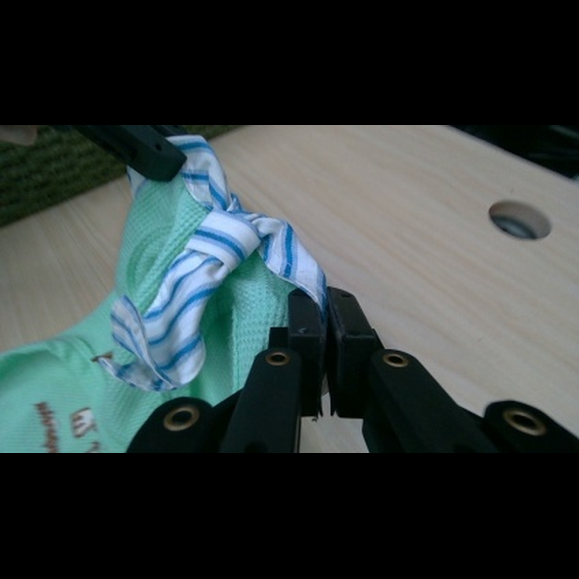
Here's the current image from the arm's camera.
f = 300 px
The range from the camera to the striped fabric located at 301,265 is 10 centimeters.
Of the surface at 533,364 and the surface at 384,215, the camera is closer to the surface at 533,364.
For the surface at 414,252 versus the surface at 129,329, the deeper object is the surface at 414,252.
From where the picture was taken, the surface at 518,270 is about 23 centimeters away.
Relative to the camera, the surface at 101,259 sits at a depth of 25 centimeters.
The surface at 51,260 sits 25 centimeters from the camera.
